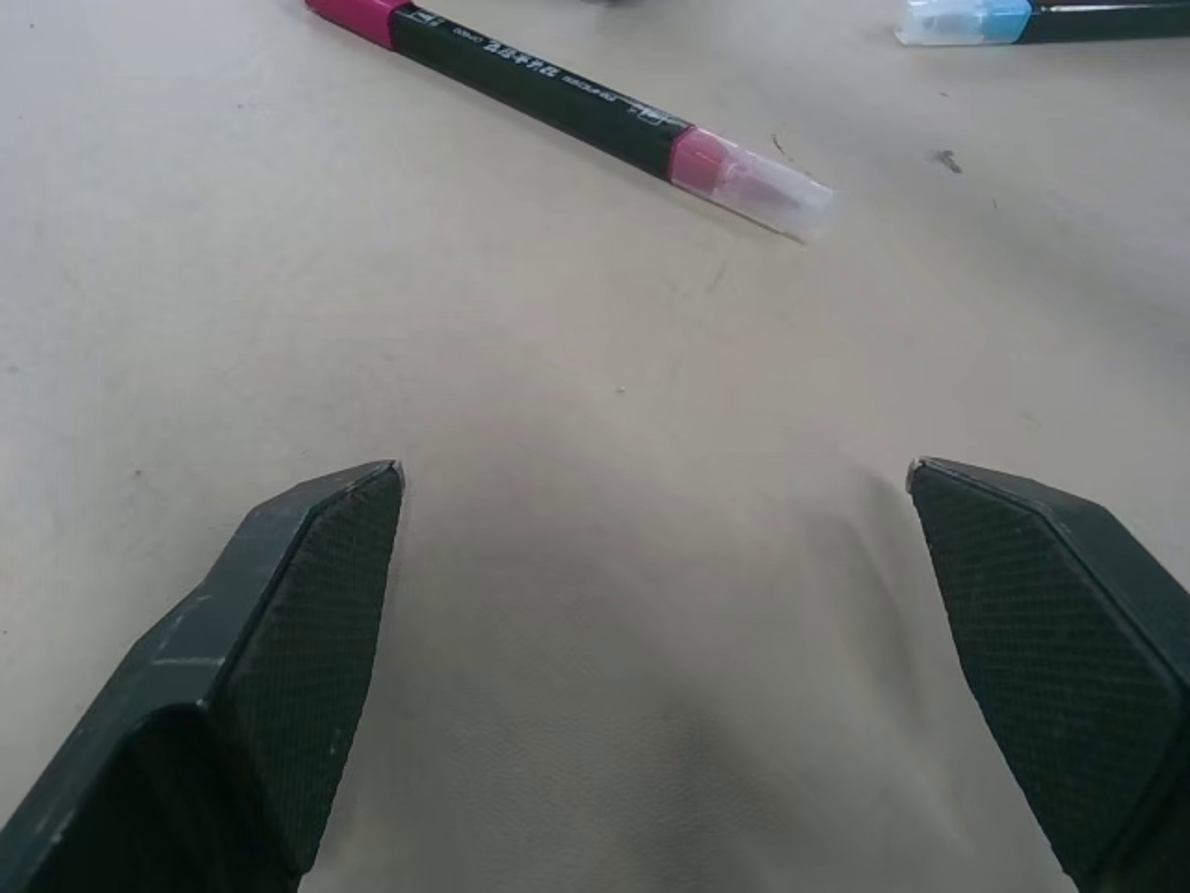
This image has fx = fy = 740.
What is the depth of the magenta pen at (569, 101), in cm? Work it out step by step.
Real size ≈ 1.1 cm
Endpoints: (558, 126), (580, 77)
Size in the image = √((580 − 558)² + (126 − 77)²) = 54 px
Distance from the camera = focal length × real size ÷ size in the image = 740 × 1.1 ÷ 54 = 15.1 cm
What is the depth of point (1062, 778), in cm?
6.8
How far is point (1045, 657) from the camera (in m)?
0.070
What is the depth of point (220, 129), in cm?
15.0
